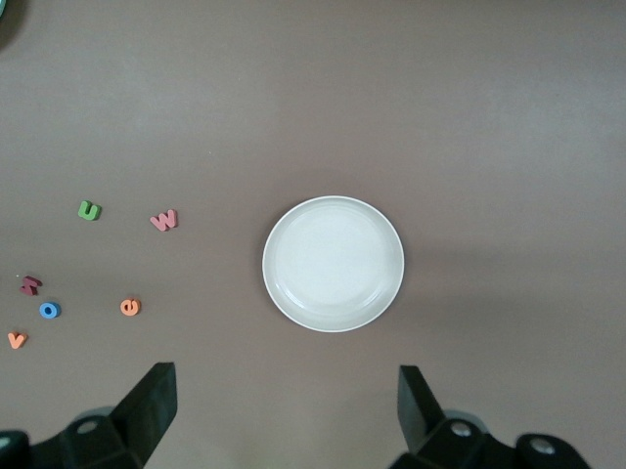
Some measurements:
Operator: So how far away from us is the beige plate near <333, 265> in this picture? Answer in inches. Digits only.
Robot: 22
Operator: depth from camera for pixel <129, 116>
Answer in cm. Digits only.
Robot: 51
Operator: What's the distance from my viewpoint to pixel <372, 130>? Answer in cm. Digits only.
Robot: 52
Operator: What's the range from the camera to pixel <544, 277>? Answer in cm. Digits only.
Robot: 56
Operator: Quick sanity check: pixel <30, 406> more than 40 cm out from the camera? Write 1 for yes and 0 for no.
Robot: 1
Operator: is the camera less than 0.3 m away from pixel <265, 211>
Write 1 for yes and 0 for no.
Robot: 0
